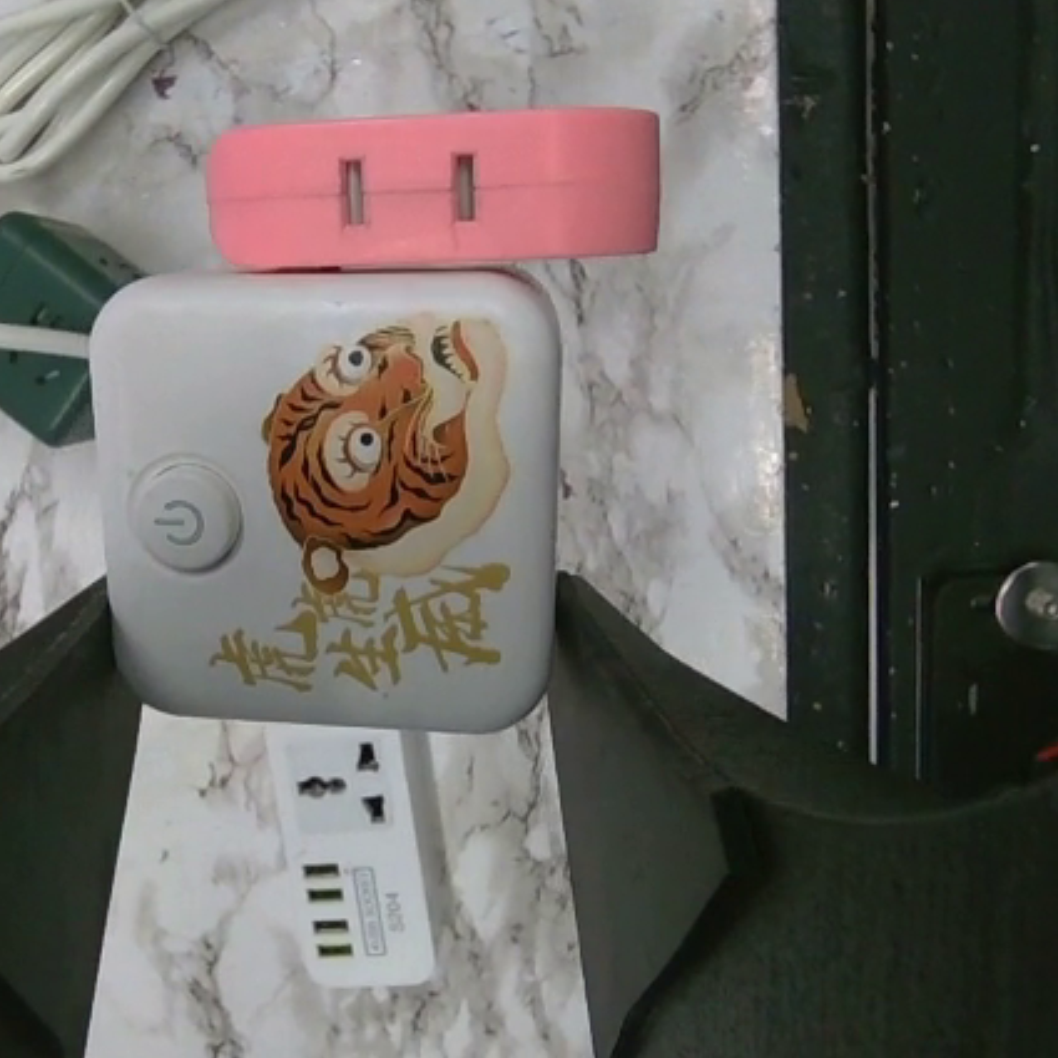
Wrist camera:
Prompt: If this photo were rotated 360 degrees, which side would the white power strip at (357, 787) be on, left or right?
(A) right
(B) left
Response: B

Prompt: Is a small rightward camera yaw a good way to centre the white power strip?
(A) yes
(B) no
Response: B

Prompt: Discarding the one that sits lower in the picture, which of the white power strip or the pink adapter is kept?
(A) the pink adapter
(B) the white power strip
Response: A

